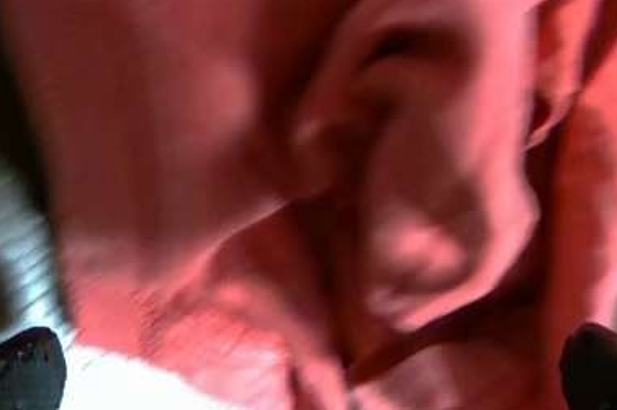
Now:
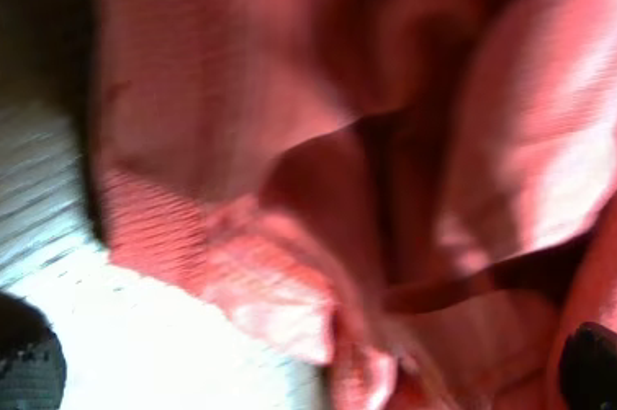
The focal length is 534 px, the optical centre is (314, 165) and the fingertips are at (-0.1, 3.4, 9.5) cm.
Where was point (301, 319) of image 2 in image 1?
[260, 376]
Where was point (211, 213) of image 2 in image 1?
[164, 295]
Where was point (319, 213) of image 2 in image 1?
[265, 282]
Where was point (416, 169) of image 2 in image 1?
[351, 239]
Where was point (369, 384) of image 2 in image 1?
out of view
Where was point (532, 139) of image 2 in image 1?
[433, 221]
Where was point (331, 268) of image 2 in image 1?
[282, 330]
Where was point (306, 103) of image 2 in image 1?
[236, 199]
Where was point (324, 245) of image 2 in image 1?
[273, 310]
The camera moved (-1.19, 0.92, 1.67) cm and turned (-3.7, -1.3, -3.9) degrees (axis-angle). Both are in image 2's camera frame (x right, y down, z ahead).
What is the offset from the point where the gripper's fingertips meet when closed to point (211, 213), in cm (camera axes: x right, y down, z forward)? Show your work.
Match in image 1: (164, 295)
Lens distortion: small
Corrected for the turn = (164, 295) rotated by (3.7, 1.3, 3.9) degrees = (172, 248)
Disparity in x = 172 − 211 = -39 px
Pixels from centre = 172 − 314 = -142 px
Depth = (focal length × move right − pixels from centre × move ahead) ÷ disparity = (534 × (-1.19) − (-142) × 1.67) ÷ (-39) = (-635.46 − (-237.14)) ÷ (-39) = -398.32 ÷ (-39) = 10.2 cm
Right of the camera = (x − centre x) × depth ÷ focal length = (211 − 314) × 10.2 ÷ 534 = -2.0 cm
Down from the camera = (y − centre y) × depth ÷ focal length = (213 − 165) × 10.2 ÷ 534 = 0.9 cm
From the fingertips = (right, down, depth) − fingertips = (-2.0, 0.9, 10.2) − (-0.1, 3.4, 9.5) = (-1.9, -2.5, 0.7) cm
Would the fingertips close on that exact spot? no
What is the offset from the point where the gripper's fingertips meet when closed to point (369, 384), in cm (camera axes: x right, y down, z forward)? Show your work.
Match in image 1: out of view, so can't triangulate
Depth by eye ≈ 14.0 cm
Right of the camera = (x − centre x) × depth ÷ focal length = (369 − 314) × 14.0 ÷ 534 = 1.4 cm
Down from the camera = (y − centre y) × depth ÷ focal length = (384 − 165) × 14.0 ÷ 534 = 5.7 cm
From the fingertips = (right, down, depth) − fingertips = (1.4, 5.7, 14.0) − (-0.1, 3.4, 9.5) = (1.5, 2.3, 4.5) cm
Would the fingertips close on that exact spot? no
